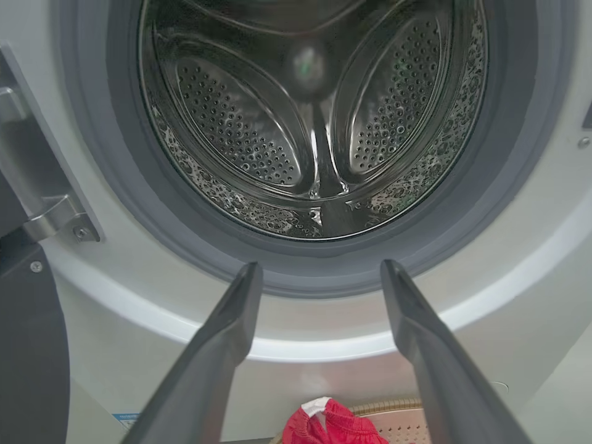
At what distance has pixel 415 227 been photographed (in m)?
0.28

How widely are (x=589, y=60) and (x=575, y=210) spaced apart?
11.9 cm

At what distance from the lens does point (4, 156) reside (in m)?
0.18

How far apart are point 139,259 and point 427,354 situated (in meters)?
0.25

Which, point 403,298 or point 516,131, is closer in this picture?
point 403,298

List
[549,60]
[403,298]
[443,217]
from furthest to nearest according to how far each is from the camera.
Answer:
[443,217], [549,60], [403,298]

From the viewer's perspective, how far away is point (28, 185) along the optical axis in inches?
7.82

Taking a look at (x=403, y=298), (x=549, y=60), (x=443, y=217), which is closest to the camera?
(x=403, y=298)

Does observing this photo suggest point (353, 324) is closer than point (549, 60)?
No

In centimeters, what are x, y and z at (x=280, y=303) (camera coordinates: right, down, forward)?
(-1.4, 7.9, 28.9)

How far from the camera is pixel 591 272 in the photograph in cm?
25.8

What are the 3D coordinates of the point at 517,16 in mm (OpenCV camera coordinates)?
(147, -138, 188)

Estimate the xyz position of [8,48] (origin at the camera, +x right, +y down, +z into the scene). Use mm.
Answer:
(-158, -96, 169)

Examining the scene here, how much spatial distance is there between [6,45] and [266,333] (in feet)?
0.95

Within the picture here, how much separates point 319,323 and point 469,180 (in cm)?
19.5

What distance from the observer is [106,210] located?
0.791 feet

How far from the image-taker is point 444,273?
0.909 feet

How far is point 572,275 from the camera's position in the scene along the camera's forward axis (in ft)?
0.85

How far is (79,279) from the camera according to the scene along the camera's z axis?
270mm

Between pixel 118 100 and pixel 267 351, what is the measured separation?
0.845 ft

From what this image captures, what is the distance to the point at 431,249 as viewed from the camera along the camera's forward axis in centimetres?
26.6

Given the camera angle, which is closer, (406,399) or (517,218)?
(517,218)

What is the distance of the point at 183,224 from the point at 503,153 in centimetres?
26.1
